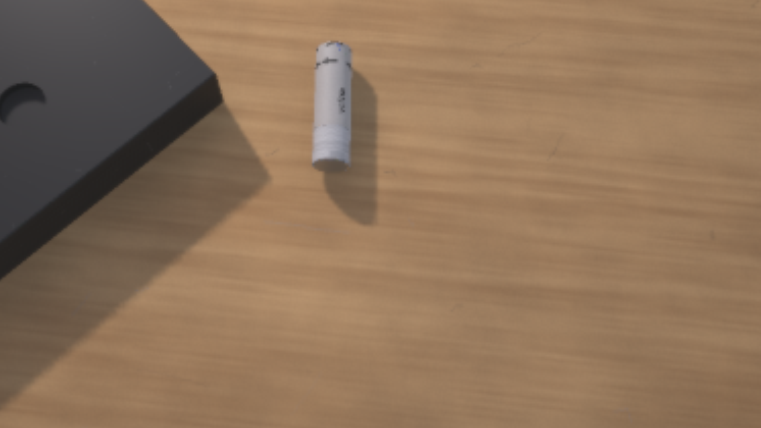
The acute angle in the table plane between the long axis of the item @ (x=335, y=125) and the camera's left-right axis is 90°.
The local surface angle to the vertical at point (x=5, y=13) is 90°.
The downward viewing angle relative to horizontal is 71°.
